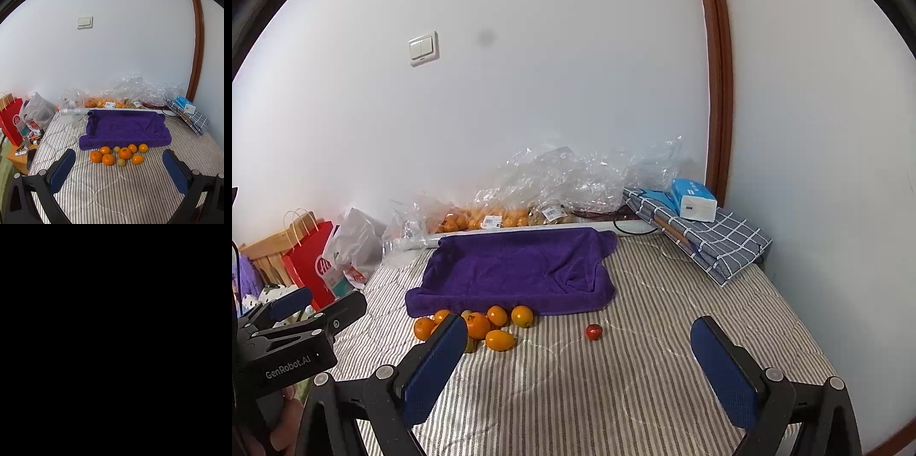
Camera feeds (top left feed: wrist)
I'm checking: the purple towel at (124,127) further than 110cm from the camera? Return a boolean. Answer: false
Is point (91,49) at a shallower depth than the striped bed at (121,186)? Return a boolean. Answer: false
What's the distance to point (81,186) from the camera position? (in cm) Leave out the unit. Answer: 24.1
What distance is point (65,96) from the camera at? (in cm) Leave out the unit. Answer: 51.8
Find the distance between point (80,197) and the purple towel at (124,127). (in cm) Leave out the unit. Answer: 33.7
